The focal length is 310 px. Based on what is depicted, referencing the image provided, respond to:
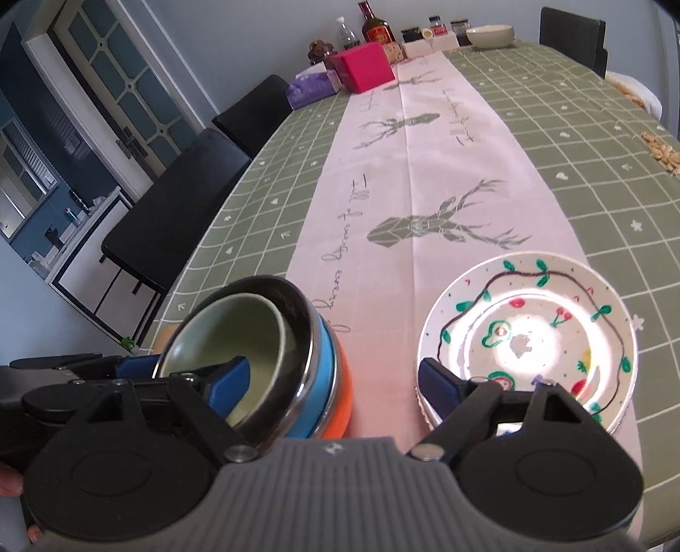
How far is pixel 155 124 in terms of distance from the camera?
1.411 meters

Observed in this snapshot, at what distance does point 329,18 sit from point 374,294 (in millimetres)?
1087

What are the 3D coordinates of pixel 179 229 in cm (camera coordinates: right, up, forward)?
(-27.2, 10.0, 51.0)

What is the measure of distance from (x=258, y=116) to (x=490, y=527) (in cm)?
94.5

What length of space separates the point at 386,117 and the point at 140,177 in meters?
1.766

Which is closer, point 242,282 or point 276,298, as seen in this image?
point 276,298

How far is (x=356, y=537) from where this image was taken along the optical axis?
3.6 cm

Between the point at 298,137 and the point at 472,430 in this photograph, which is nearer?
the point at 472,430

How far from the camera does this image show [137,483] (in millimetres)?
41

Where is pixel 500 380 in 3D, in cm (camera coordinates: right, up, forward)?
(9.7, -5.5, 16.2)

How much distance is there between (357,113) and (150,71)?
130.3 cm

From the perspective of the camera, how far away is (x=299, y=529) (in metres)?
0.037

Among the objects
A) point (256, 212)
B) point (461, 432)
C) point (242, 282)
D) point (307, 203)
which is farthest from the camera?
point (256, 212)

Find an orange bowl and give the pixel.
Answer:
(342, 395)

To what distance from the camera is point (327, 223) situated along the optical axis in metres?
0.374

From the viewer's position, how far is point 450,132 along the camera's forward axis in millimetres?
402

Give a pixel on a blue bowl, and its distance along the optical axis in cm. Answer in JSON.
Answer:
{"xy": [324, 369], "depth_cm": 14.9}

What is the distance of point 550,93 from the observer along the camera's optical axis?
1.233 ft

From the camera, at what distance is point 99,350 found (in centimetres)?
130.7
